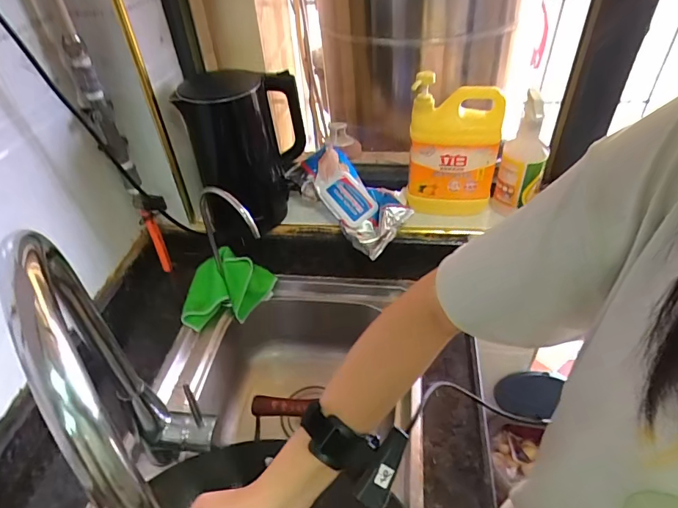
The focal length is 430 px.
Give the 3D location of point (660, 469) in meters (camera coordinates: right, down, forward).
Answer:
(0.162, 0.109, 0.217)

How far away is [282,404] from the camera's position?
57.5 centimetres

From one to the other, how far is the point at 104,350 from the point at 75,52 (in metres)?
0.450

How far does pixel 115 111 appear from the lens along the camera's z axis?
2.337ft

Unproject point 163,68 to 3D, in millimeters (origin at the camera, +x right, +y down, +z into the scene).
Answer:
(-305, -323, 750)

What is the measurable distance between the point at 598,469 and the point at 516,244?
0.497ft

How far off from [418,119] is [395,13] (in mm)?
399

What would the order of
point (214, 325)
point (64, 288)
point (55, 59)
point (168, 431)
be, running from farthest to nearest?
point (214, 325), point (55, 59), point (168, 431), point (64, 288)

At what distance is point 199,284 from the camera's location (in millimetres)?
756

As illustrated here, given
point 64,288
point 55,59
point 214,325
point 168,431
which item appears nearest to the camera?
point 64,288

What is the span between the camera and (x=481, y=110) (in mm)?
741

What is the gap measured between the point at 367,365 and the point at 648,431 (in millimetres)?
207

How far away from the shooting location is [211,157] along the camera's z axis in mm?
788

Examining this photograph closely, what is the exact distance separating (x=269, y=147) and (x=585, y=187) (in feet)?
2.383

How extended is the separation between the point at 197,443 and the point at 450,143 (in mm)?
594

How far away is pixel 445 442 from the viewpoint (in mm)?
552

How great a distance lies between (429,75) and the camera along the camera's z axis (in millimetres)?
711

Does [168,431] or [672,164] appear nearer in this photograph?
[672,164]

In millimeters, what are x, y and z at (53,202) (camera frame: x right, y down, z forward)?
(-420, -75, 632)

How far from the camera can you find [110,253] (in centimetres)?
74.7

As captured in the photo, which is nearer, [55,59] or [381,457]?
[381,457]

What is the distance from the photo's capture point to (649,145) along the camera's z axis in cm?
23.4

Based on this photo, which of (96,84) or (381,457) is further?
(96,84)
